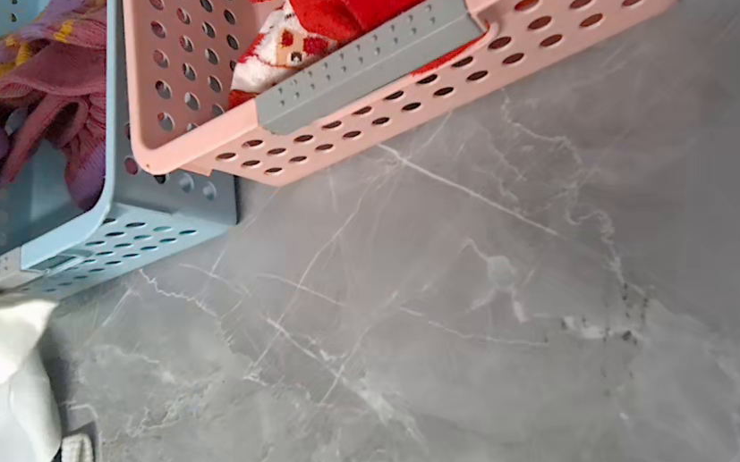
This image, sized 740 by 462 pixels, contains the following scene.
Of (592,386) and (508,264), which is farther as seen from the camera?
(508,264)

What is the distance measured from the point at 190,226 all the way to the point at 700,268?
214 millimetres

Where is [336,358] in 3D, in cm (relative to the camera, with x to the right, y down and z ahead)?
(-1.5, 5.3, 27.4)

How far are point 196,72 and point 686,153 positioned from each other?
0.207m

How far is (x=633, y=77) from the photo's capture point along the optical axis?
0.749 ft

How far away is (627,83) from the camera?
9.01 inches

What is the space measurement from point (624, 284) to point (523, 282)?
35 mm

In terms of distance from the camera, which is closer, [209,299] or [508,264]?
[508,264]

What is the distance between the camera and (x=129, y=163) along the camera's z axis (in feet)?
0.834

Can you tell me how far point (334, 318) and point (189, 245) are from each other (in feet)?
0.318

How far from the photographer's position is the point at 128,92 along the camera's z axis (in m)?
0.243

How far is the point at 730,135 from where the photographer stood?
210 millimetres

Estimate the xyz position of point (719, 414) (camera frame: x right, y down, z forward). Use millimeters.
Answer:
(110, 53, 200)

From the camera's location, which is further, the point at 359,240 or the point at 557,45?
the point at 359,240

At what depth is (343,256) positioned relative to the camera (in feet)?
0.919

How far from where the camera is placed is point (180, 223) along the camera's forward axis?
0.282m

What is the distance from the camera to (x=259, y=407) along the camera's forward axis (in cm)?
29.1

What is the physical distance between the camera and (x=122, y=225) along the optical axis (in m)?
0.264

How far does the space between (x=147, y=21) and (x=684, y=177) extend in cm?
22.5

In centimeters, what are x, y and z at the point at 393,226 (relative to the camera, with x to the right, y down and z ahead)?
(1.0, -0.3, 27.0)

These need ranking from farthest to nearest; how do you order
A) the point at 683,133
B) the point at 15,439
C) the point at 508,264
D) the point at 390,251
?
1. the point at 15,439
2. the point at 390,251
3. the point at 508,264
4. the point at 683,133

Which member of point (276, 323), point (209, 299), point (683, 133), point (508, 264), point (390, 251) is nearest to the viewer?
point (683, 133)

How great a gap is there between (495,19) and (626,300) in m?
0.102
